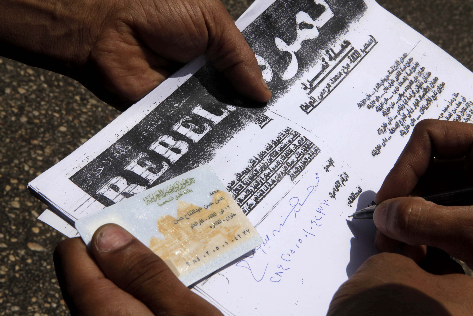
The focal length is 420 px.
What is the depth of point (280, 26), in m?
0.302
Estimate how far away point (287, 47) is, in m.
0.300
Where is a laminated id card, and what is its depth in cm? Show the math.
Location: (183, 223)
Opposite edges: (78, 220), (259, 236)
Size in the image = √((259 - 78)² + (236 - 220)²) = 182 px
Physical size ≈ 10.1 cm
Depth = focal length · physical size / size in the image = 420 · 10.1 / 182 = 23.3 cm
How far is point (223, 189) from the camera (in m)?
0.244
